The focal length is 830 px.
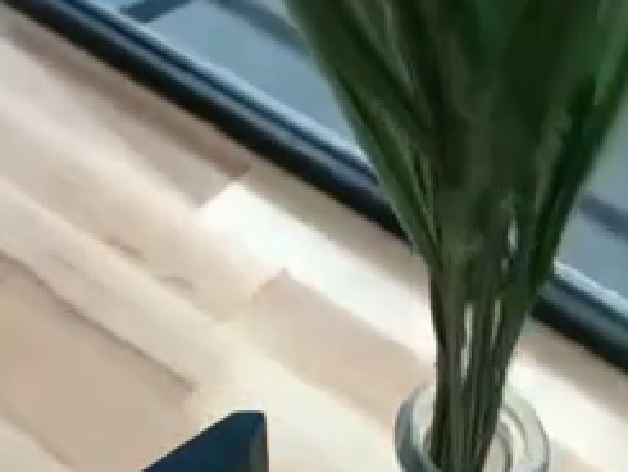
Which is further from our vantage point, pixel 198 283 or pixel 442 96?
pixel 198 283

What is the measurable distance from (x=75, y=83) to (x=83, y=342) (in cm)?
17.4

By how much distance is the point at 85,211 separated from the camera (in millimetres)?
414

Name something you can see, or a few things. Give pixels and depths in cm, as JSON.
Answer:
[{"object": "green stems", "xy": [475, 116], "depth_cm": 9.7}]

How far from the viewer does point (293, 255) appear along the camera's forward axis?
40.6cm

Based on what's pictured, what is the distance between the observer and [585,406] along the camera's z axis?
0.36 meters

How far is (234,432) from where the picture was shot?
96 mm

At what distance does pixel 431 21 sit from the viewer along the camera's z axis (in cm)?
9.1

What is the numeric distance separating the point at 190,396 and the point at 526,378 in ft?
0.49

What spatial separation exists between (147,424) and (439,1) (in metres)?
0.28

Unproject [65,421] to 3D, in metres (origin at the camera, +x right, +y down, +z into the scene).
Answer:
(-0.097, 0.074, 0.336)

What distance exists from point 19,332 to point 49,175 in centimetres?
9.5

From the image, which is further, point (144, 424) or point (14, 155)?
point (14, 155)

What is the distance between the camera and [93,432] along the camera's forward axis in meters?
0.33

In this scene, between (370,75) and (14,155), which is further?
(14,155)

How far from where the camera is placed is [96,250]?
0.40 meters

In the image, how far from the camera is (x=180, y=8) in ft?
6.79

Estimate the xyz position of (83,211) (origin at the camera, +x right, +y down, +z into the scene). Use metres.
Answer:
(-0.108, -0.011, 0.413)
